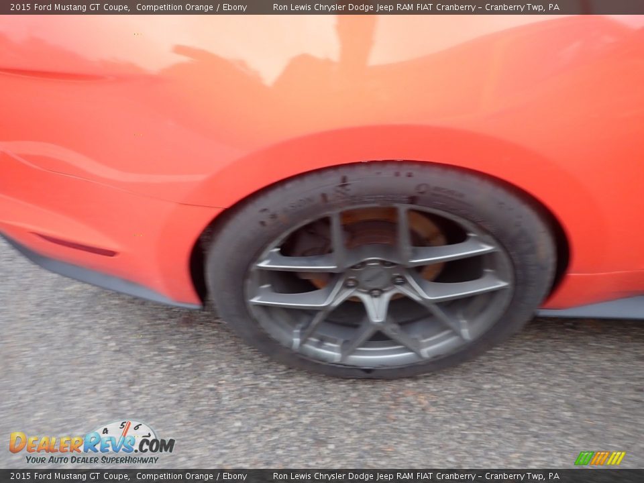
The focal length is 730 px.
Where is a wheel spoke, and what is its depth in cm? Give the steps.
Pixel: (454, 287)
Edges: (399, 288), (508, 284)
Span in pixels = √((508 - 399)² + (288 - 284)²) = 109 px
Physical span ≈ 22.4 cm
Distance = focal length · physical span / span in pixels = 730 · 22.4 / 109 = 150.0 cm
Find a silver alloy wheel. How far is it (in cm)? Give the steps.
Pixel: (382, 294)
Edges: (247, 304), (512, 284)
Span in pixels = √((512 - 247)² + (304 - 284)²) = 266 px
Physical span ≈ 55.8 cm
Distance = focal length · physical span / span in pixels = 730 · 55.8 / 266 = 153.1 cm
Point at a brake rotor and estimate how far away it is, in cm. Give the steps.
Pixel: (367, 235)
Edges: (292, 243), (441, 231)
Span in pixels = √((441 - 292)² + (243 - 231)²) = 149 px
Physical span ≈ 30.1 cm
Distance = focal length · physical span / span in pixels = 730 · 30.1 / 149 = 147.5 cm
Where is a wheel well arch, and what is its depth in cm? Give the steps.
Pixel: (498, 180)
Edges: (195, 239), (555, 215)
Span in pixels = √((555 - 195)² + (239 - 215)²) = 361 px
Physical span ≈ 70.9 cm
Distance = focal length · physical span / span in pixels = 730 · 70.9 / 361 = 143.4 cm
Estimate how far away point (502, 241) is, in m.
1.397
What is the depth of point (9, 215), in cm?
149.4
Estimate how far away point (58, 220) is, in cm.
146.0
